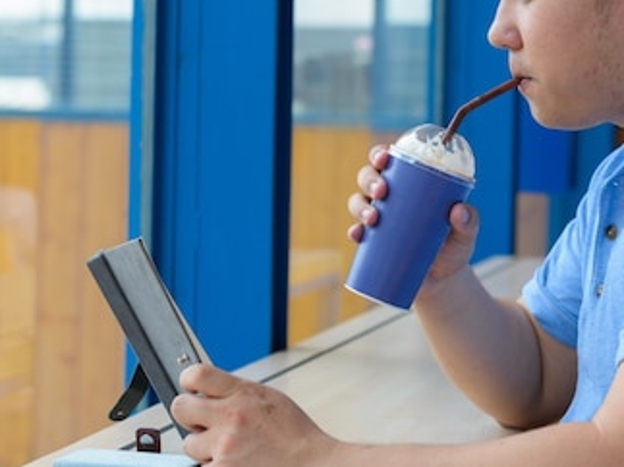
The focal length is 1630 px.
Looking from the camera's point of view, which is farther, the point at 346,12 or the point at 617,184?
the point at 346,12

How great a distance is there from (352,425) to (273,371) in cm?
34

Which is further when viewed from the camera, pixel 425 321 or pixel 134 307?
pixel 425 321

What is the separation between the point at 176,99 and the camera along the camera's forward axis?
6.99 ft

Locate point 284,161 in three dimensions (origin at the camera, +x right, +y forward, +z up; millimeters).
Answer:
(-36, 2167, 97)

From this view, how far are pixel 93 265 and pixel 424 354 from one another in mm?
946

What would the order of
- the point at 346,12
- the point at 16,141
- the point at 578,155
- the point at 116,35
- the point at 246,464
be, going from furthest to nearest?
the point at 578,155 → the point at 346,12 → the point at 116,35 → the point at 16,141 → the point at 246,464

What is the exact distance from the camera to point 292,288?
264 cm

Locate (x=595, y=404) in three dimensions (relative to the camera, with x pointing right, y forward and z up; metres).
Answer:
(0.26, 1.51, -0.16)

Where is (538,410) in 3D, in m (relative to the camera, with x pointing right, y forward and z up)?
(0.25, 1.81, -0.20)

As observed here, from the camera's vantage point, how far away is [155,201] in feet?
6.98

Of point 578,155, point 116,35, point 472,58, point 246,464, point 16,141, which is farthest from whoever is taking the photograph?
point 578,155

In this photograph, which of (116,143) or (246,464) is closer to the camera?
(246,464)

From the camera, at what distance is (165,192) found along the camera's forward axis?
2.14 meters

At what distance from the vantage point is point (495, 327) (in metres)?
1.77

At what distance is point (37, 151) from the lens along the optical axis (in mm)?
1715

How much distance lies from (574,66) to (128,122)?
2.52 ft

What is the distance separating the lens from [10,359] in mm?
1693

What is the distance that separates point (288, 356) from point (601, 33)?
91 centimetres

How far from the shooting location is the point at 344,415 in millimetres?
1806

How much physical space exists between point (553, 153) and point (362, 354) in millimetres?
2206

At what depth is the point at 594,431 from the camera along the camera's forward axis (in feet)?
4.00

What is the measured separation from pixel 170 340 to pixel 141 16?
2.35 feet
